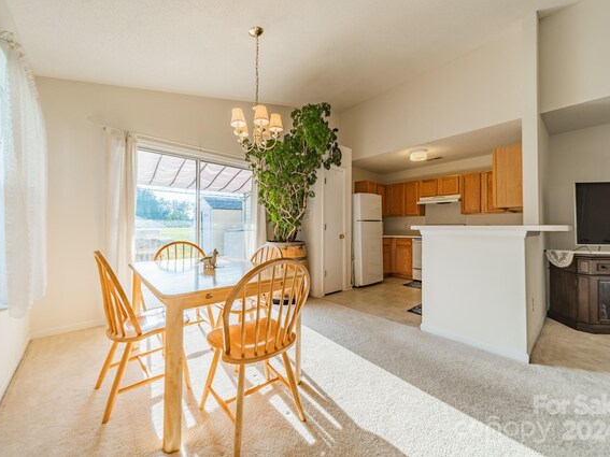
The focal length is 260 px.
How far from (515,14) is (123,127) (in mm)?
4181

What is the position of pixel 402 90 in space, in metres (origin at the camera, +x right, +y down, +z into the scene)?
(1.42, -2.00, 3.79)

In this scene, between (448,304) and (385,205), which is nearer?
(448,304)

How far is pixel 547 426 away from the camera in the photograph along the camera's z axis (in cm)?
138

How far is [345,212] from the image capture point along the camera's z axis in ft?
13.7

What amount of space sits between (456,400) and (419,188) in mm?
4289

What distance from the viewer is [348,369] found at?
1.91 m

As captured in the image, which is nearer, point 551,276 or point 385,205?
point 551,276

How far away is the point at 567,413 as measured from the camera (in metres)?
1.48

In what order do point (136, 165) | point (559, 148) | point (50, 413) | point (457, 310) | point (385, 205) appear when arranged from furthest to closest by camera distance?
1. point (385, 205)
2. point (559, 148)
3. point (136, 165)
4. point (457, 310)
5. point (50, 413)

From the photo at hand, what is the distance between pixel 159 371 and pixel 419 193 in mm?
5031

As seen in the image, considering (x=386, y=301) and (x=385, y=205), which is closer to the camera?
(x=386, y=301)

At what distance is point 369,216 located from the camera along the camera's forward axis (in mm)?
4554

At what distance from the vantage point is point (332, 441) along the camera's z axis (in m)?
1.27

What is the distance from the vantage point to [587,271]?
8.73ft

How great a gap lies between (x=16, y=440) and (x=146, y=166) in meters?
2.62

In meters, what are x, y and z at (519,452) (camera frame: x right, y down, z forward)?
(0.99, 1.04, 1.22)

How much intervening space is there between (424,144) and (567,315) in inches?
99.9

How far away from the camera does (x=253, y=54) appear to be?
103 inches

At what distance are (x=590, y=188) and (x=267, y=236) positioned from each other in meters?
3.92

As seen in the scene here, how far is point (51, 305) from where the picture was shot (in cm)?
244

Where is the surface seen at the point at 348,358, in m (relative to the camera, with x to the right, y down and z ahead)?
(0.34, 1.03, 2.06)

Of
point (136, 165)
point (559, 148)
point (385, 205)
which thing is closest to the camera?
point (136, 165)
